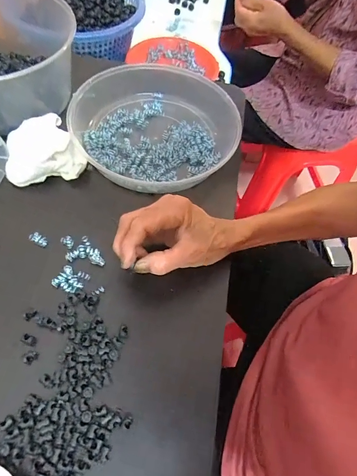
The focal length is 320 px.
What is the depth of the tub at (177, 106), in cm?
43.9
